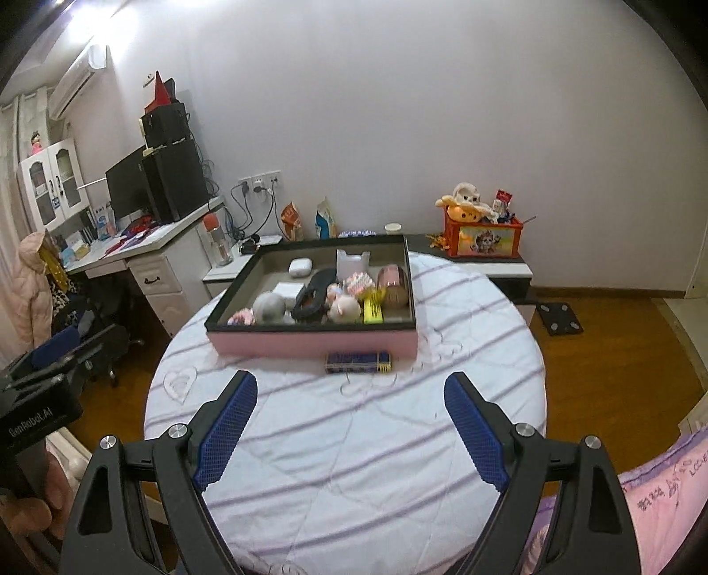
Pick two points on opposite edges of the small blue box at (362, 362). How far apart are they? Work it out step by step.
Physical span ≈ 7.9 cm
Edges: (325, 364), (391, 362)
Apparent span = sqrt((391 - 325)^2 + (364 - 362)^2) = 66 px
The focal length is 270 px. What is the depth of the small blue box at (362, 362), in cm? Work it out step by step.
Depth = focal length * physical span / apparent span = 270 * 7.9 / 66 = 32.3 cm
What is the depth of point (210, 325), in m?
0.34
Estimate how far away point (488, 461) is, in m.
0.07
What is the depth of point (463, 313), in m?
0.37
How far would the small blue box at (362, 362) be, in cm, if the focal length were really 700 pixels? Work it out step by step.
Depth = focal length * physical span / apparent span = 700 * 7.9 / 66 = 83.8 cm
